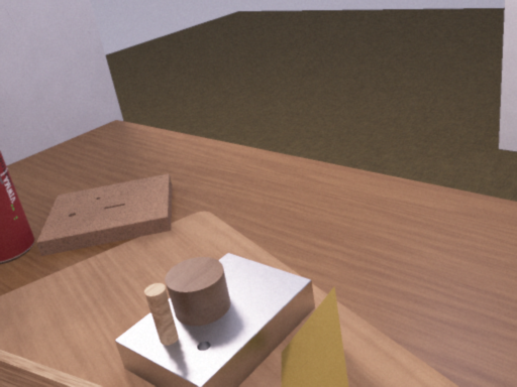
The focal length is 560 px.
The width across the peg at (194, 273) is 3.9 cm.
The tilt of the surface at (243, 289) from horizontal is 0°.
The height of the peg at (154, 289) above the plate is 3.9 cm.
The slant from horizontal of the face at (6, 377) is 90°.
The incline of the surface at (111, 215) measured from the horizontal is 0°.
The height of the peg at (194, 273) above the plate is 2.8 cm.
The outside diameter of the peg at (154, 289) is 1.3 cm.
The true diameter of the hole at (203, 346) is 0.9 cm.
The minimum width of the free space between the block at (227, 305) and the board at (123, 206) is 11.2 cm.
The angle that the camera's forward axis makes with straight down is 64°.
